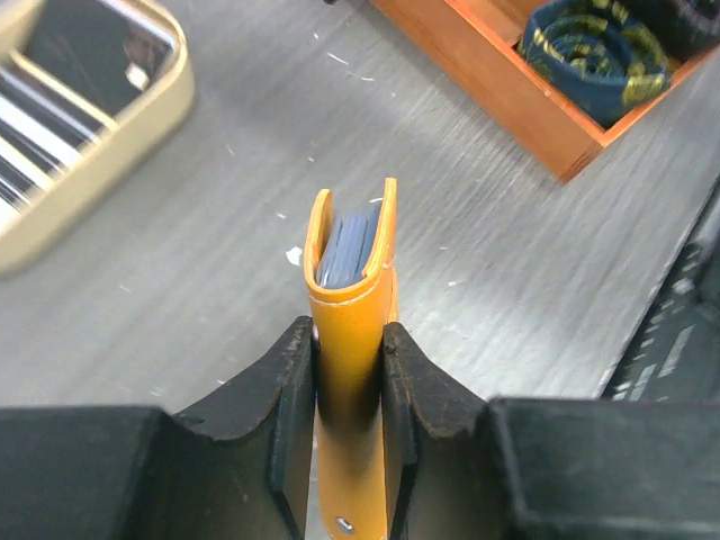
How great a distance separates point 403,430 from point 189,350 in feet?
0.67

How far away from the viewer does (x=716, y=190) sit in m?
0.35

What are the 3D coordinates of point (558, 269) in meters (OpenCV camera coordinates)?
(0.126, 0.000, 0.309)

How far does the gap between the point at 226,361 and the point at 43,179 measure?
13.7cm

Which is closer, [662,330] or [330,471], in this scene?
[330,471]

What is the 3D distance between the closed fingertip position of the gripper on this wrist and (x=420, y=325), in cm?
14.1

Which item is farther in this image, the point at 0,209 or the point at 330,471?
the point at 0,209

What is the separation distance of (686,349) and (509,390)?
0.12 m

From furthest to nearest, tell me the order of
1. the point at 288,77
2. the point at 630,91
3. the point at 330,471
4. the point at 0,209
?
the point at 288,77, the point at 630,91, the point at 0,209, the point at 330,471

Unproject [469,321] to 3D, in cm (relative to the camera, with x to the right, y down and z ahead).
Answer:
(6.5, 3.0, 28.9)

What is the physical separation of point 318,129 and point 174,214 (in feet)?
0.35

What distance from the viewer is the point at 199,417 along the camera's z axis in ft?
0.24

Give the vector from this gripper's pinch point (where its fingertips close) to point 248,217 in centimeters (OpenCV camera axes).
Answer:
(-6.3, -5.0, 14.3)

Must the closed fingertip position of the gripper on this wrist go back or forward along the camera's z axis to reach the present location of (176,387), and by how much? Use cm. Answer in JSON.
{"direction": "forward", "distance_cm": 10.5}

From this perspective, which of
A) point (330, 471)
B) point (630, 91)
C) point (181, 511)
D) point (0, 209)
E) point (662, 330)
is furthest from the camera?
point (662, 330)

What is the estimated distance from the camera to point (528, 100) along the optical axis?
30.9 centimetres

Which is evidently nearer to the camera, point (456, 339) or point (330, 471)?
point (330, 471)

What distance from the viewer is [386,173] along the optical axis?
31.5 centimetres

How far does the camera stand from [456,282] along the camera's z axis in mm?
296

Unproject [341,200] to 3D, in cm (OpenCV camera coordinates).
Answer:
(-1.2, -4.3, 30.4)

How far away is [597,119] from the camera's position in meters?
0.29

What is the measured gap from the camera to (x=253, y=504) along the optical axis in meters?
0.06

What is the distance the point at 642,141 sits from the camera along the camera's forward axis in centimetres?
35.5

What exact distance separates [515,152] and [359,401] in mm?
264

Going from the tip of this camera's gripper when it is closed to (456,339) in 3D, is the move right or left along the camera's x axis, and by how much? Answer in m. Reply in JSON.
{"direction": "right", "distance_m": 0.060}

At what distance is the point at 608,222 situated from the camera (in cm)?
32.6

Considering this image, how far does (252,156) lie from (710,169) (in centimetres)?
32.7
